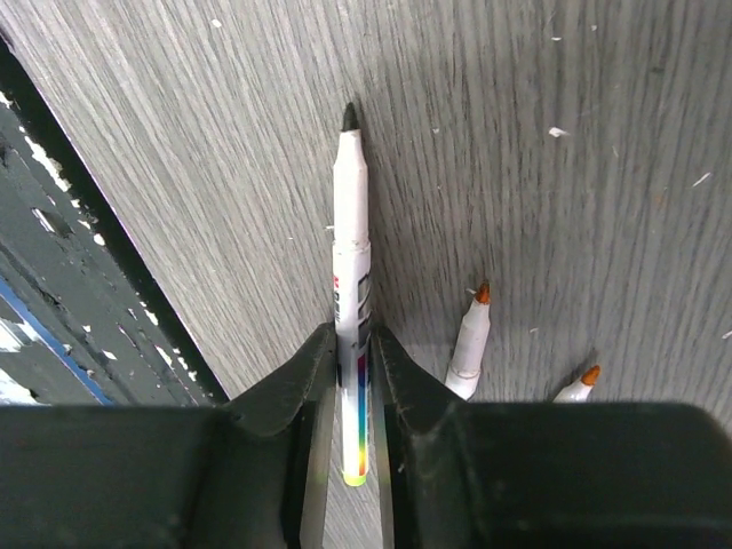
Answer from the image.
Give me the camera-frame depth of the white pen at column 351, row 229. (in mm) 115 millimetres
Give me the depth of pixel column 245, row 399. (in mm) 84 millimetres
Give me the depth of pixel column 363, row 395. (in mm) 141 millimetres
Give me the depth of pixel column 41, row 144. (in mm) 130 millimetres
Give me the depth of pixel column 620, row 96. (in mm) 90 millimetres
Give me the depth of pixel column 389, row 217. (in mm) 120 millimetres
